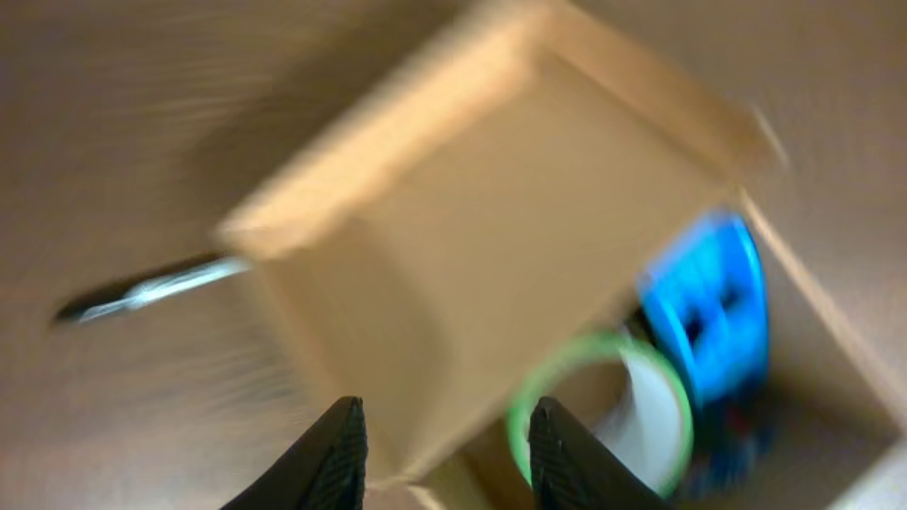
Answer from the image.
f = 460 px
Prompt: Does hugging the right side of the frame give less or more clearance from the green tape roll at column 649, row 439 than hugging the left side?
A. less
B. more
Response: A.

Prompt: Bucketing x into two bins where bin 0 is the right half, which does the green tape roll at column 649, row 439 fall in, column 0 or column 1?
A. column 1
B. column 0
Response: B.

